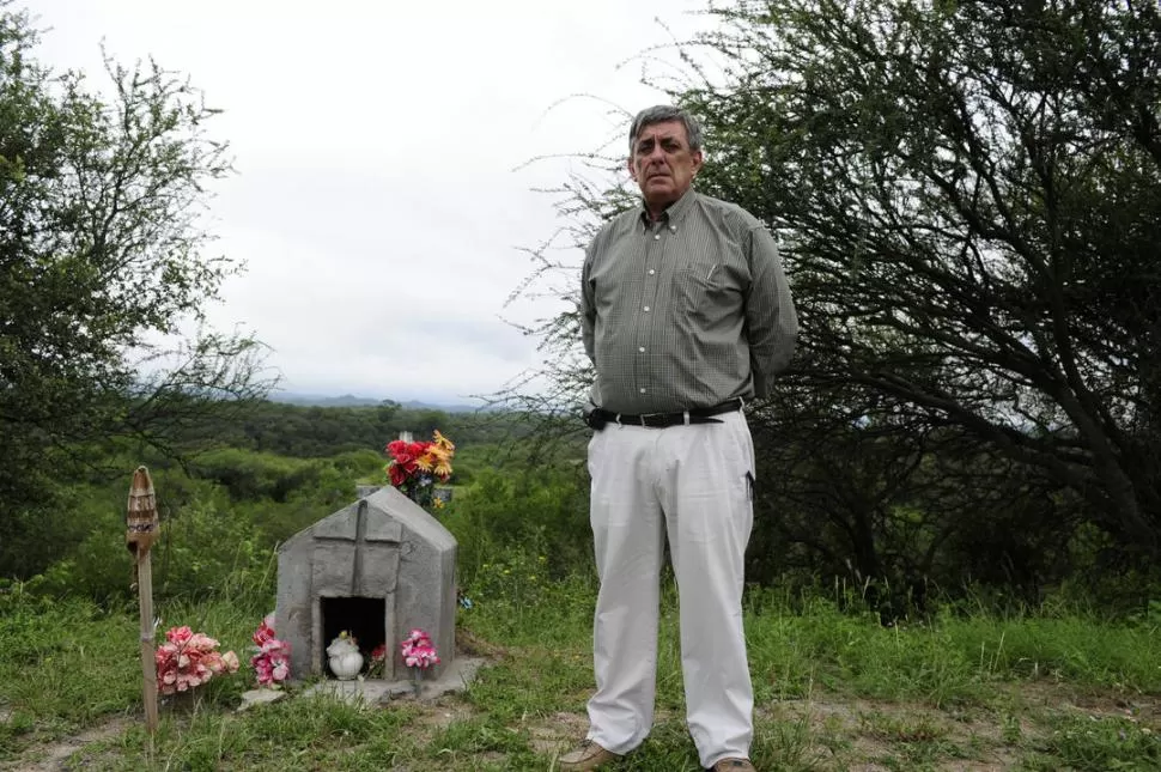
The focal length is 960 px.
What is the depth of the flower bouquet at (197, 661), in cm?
409.8
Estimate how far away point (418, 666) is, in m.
4.289
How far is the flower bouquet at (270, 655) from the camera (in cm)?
434.0
